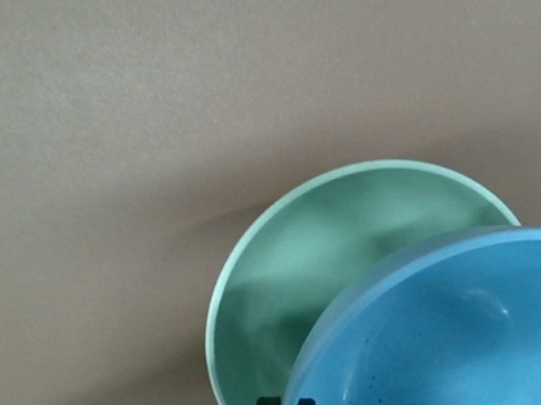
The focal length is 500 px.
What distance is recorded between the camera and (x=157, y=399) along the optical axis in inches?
9.20

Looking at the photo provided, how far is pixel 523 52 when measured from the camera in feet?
0.734

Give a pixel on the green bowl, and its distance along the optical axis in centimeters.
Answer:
[299, 274], 21.4 centimeters

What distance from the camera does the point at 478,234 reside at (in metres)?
0.128

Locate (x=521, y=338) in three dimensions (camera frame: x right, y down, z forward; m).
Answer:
(0.090, 0.049, 0.169)

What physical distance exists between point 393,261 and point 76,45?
0.507 feet

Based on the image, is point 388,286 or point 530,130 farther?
point 530,130

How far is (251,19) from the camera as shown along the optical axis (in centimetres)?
21.4

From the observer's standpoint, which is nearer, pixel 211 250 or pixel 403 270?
pixel 403 270

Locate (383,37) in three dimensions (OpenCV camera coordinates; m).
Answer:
(0.049, -0.071, 0.218)

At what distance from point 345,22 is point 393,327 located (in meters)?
0.129

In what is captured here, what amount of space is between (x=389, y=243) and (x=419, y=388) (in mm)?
62

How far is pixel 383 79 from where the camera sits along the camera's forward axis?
221 millimetres

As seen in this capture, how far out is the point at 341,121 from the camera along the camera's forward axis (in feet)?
0.729

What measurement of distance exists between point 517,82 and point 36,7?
206mm

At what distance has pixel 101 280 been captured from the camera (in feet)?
0.734

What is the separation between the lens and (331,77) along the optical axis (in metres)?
0.219
